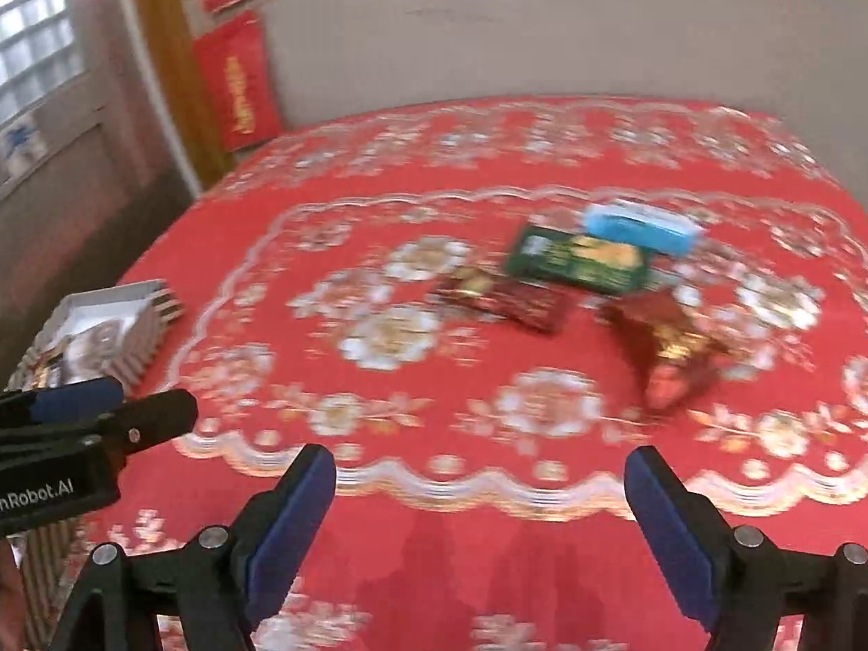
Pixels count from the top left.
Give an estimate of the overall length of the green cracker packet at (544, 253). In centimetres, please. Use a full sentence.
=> The real-world length of the green cracker packet at (544, 253) comes to approximately 9.1 cm.
